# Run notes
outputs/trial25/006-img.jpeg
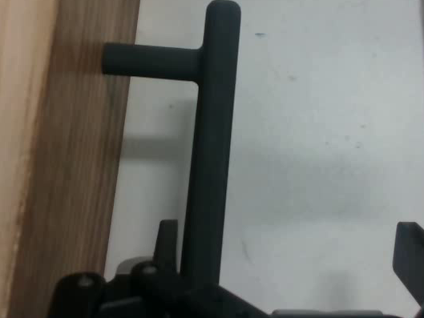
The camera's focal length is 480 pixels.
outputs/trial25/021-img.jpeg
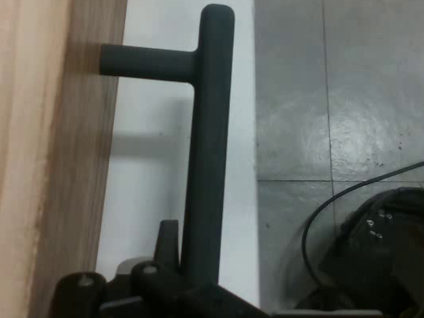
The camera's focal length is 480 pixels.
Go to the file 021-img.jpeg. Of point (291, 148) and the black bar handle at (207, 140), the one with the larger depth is point (291, 148).
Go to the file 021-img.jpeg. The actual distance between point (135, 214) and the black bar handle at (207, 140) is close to 10 cm.
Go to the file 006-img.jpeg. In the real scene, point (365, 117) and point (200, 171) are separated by 13 cm, point to point.
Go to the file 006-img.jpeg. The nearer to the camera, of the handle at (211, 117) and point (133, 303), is point (133, 303).
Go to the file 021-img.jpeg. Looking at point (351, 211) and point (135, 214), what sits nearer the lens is point (135, 214).
